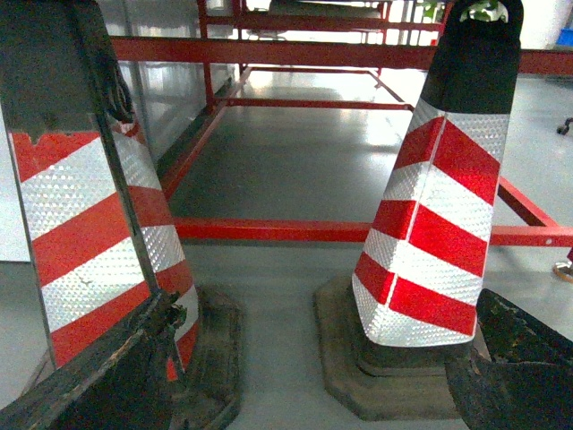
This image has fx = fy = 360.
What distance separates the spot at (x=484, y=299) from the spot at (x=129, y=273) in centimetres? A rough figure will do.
47
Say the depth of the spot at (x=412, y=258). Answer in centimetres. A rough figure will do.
58
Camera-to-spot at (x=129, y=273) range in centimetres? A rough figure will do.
48
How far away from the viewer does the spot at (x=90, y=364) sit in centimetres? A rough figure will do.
7
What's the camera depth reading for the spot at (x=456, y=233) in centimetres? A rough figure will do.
57
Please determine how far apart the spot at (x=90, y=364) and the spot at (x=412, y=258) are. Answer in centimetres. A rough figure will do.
56
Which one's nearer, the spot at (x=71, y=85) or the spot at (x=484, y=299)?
spot at (x=484, y=299)
